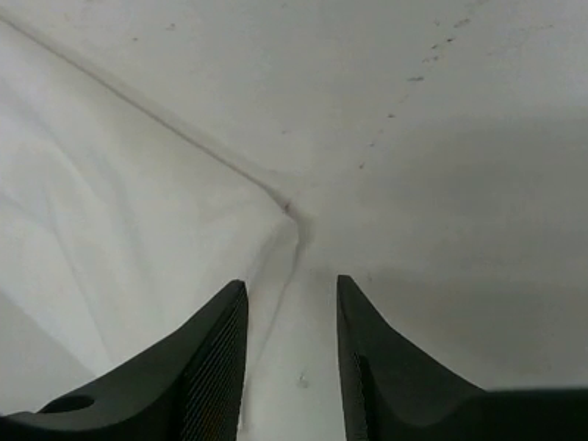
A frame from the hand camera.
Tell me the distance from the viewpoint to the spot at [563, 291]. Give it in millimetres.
138 millimetres.
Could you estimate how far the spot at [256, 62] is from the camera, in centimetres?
17.2 centimetres.
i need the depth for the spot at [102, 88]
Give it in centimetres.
21.4 centimetres.
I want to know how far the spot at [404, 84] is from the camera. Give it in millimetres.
Its depth is about 147 millimetres.
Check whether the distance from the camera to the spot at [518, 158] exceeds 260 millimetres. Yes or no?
no
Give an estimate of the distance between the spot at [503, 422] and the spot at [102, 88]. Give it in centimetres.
That's roughly 20.8 centimetres.
